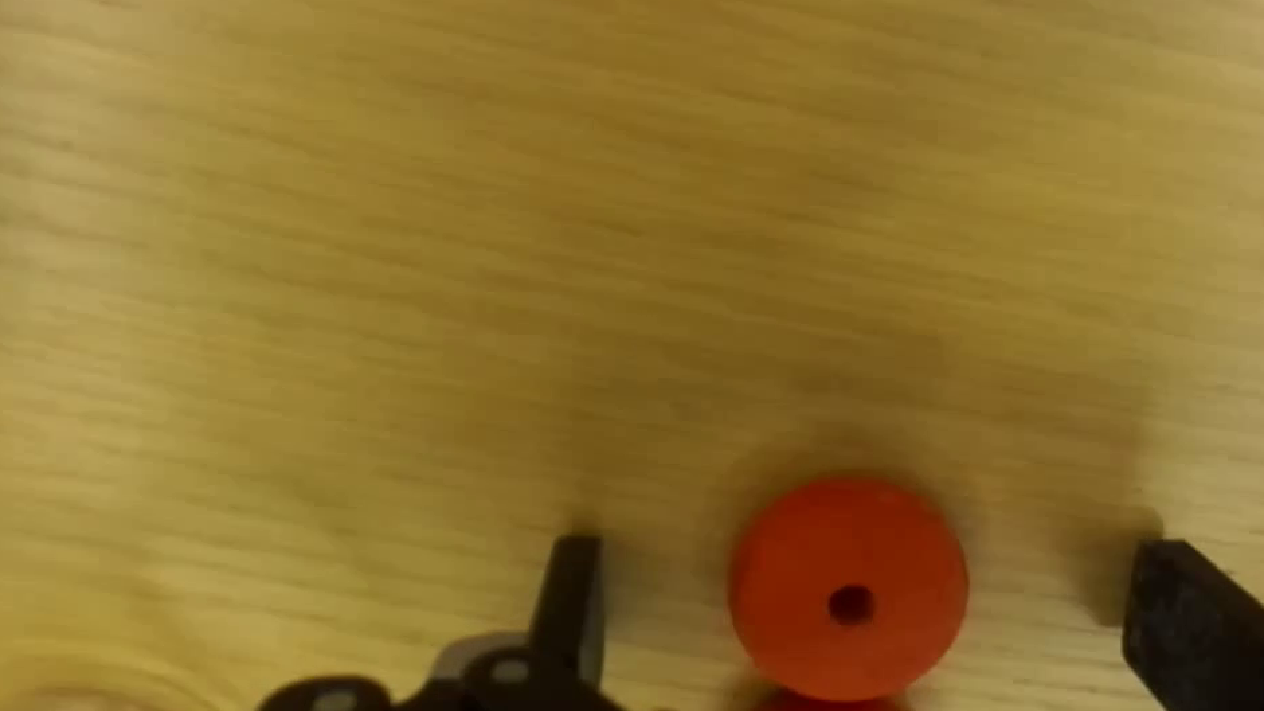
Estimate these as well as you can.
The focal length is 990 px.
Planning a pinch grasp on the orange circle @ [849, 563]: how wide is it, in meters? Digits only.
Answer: 0.036
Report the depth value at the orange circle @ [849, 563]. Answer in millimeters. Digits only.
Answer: 150
